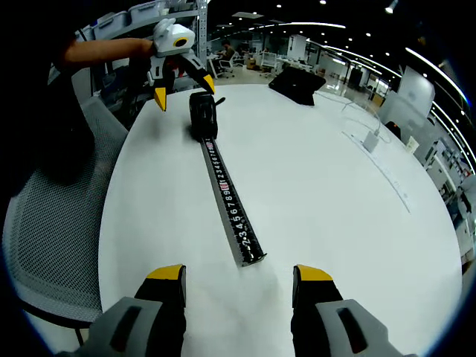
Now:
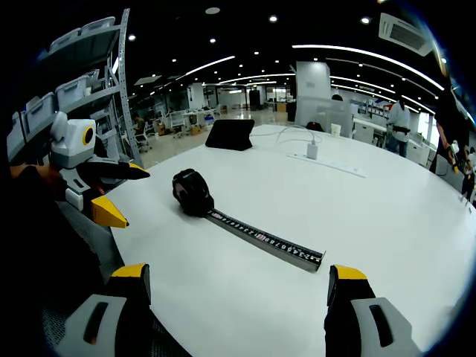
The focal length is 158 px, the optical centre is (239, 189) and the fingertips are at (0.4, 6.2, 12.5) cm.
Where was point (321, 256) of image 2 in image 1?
[261, 256]
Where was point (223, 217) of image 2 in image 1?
[213, 149]
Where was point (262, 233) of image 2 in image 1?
[228, 183]
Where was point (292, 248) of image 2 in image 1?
[241, 219]
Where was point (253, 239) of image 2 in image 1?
[215, 184]
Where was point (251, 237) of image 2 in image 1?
[216, 180]
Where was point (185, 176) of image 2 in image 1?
[202, 95]
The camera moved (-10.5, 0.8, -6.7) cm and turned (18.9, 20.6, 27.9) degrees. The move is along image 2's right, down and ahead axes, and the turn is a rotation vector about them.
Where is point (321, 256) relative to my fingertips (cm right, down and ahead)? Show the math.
Same point in image 1: (261, 256)
Lens distortion: too large to triangulate
Depth ≈ 19.0 cm
Right of the camera ≈ 11.8 cm
Down from the camera ≈ 9.7 cm
Offset = (right, down, depth) - fingertips = (11.8, 9.7, 19.0) - (0.4, 6.2, 12.5) = (11.4, 3.5, 6.5) cm
Between the fingers? no
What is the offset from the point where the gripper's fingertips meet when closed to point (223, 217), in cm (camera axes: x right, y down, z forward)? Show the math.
Same point in image 1: (213, 149)
Lens distortion: small
With the camera's turn undone = (213, 149) rotated by (-18.9, -20.6, -27.9) degrees = (145, 233)
Shift in x = 145 - 223 = -78 px
Pixels from centre = 145 - 239 = -94 px
Depth = (focal length · move right - pixels from centre · move ahead) / shift = (158 · (-10.5) - (-94) · (-6.7)) / (-78) = (-1659 - 629.8) / (-78) = -2288.8 / (-78) = 29.3 cm
Right of the camera ≈ -3.0 cm
Down from the camera ≈ 5.4 cm
Offset = (right, down, depth) - fingertips = (-3.0, 5.4, 29.3) - (0.4, 6.2, 12.5) = (-3.4, -0.8, 16.8) cm
Between the fingers? no
